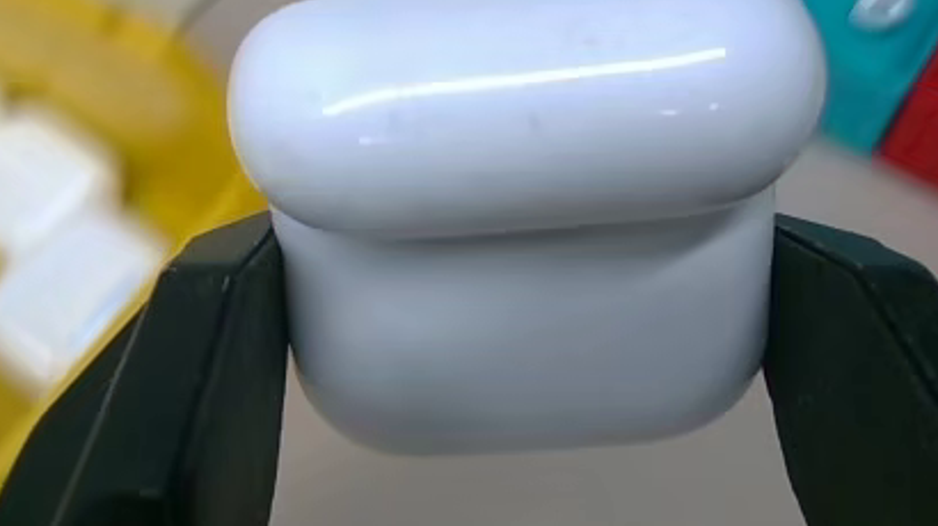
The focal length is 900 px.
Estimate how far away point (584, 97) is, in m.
0.071
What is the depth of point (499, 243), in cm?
8.4
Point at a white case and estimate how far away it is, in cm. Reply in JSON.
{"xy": [529, 213], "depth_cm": 7.7}
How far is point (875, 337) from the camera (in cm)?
7.3
